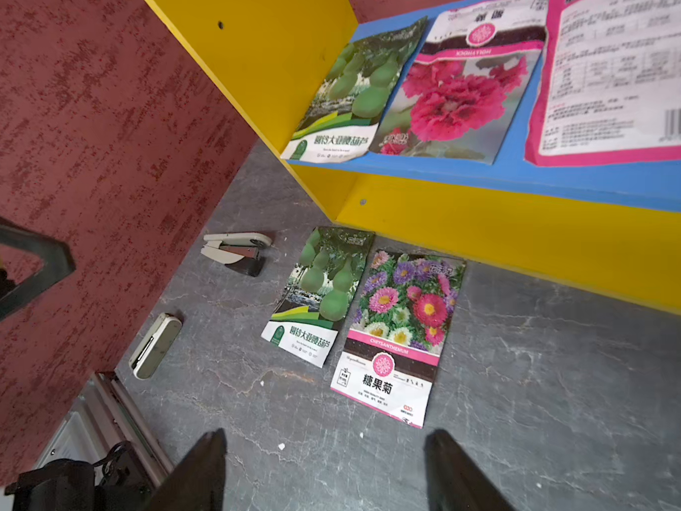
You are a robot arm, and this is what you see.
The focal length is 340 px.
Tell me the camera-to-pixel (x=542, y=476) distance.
275 mm
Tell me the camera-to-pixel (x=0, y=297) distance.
176 mm
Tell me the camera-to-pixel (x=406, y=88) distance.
331 mm
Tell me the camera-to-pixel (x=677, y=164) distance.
199 mm
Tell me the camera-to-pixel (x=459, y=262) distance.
387 mm
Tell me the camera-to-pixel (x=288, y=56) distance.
369 mm
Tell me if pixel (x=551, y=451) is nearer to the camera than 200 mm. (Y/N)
N
